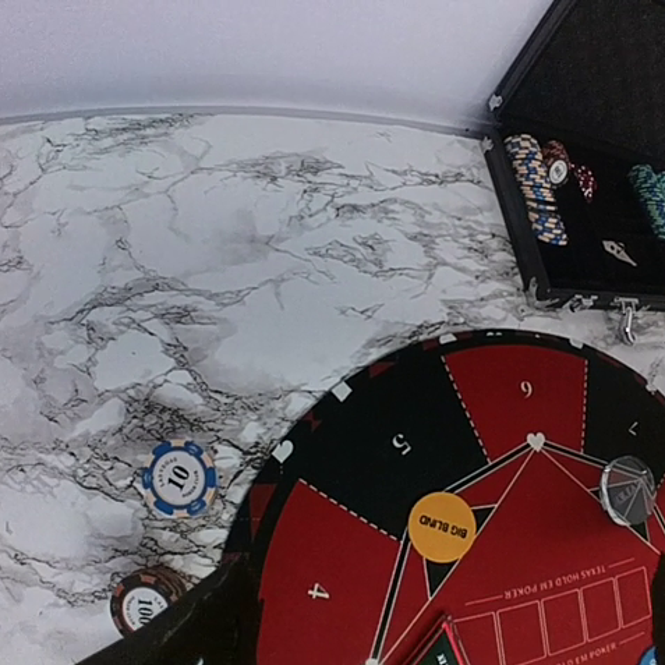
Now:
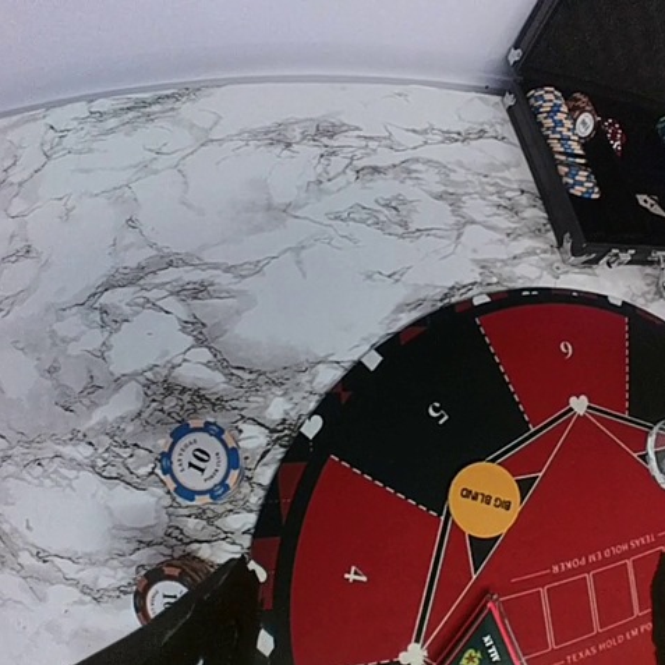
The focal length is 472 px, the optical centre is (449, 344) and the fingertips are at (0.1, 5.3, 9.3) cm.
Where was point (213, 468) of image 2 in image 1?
[191, 485]
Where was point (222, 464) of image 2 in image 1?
[200, 482]
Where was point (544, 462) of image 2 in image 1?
[500, 494]
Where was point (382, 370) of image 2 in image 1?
[351, 401]
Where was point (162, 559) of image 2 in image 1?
[136, 568]
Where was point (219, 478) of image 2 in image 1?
[196, 495]
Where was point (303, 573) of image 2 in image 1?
[269, 588]
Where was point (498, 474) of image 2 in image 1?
[456, 504]
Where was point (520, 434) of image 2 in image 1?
[478, 467]
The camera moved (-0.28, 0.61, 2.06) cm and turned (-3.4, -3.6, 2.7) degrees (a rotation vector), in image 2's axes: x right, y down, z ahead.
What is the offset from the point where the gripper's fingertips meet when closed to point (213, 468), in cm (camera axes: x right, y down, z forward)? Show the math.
Match in image 1: (191, 485)
Lens distortion: too large to triangulate
Depth ≈ 19.8 cm
Right of the camera ≈ -11.1 cm
Down from the camera ≈ 5.8 cm
Offset = (right, down, depth) - fingertips = (-11.1, 5.8, 19.8) - (0.1, 5.3, 9.3) = (-11.2, 0.5, 10.5) cm
Is that point where the fingertips would close? no
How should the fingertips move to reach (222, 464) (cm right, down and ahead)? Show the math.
Match in image 1: (200, 482)
Lens distortion: too large to triangulate
Depth ≈ 20.0 cm
Right of the camera ≈ -10.7 cm
Down from the camera ≈ 5.7 cm
Offset = (right, down, depth) - fingertips = (-10.7, 5.7, 20.0) - (0.1, 5.3, 9.3) = (-10.8, 0.4, 10.7) cm
Is that point where the fingertips would close? no
